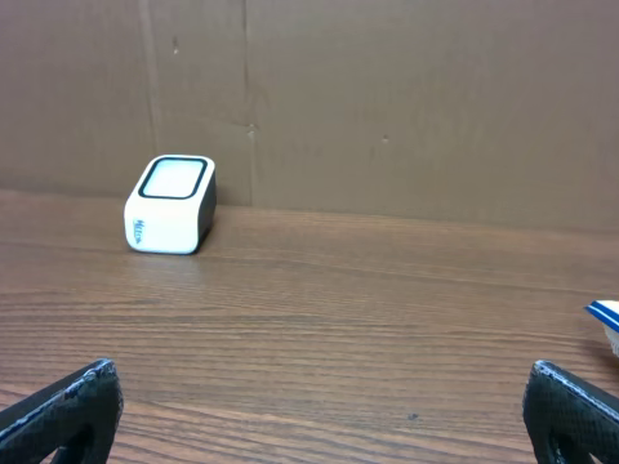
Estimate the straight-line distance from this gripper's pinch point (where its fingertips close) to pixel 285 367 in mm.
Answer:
264

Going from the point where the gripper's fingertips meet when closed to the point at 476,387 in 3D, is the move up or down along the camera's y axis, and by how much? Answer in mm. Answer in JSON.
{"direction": "down", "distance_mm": 90}

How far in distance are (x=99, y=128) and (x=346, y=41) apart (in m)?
0.390

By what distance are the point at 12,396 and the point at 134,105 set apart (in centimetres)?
43.2

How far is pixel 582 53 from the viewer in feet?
1.665

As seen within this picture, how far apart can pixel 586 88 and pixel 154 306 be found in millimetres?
581

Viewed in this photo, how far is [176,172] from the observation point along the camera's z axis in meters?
0.543

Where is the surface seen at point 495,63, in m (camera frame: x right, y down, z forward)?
(0.239, -0.215, 0.526)

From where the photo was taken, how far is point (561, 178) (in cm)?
57.4

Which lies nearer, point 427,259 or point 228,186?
point 427,259

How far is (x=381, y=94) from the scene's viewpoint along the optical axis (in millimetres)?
562

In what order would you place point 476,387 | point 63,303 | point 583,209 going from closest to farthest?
point 476,387, point 63,303, point 583,209

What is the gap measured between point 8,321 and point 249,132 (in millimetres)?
369

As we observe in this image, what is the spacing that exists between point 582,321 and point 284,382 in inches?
11.90

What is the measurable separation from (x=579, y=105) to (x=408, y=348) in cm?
41.1

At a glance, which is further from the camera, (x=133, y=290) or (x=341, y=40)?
(x=341, y=40)

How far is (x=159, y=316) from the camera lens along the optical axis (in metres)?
0.406

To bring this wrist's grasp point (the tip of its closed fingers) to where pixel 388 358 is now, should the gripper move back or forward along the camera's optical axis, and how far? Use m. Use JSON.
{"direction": "forward", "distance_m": 0.262}

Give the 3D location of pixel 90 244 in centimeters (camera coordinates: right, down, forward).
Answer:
(-27.6, 1.5, 53.3)

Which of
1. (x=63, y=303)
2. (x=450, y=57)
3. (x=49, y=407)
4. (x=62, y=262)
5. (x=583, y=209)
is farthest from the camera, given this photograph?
(x=583, y=209)

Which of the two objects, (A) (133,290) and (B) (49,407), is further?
(A) (133,290)

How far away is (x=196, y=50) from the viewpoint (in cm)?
57.2

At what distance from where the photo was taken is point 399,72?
0.547 m

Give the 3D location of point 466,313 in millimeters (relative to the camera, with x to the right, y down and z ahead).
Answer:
(158, 83, 417)

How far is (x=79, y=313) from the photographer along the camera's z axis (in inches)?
15.97

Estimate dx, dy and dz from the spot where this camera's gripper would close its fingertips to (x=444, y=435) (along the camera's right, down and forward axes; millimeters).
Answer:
(92, 108, 195)

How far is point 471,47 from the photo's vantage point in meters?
0.522
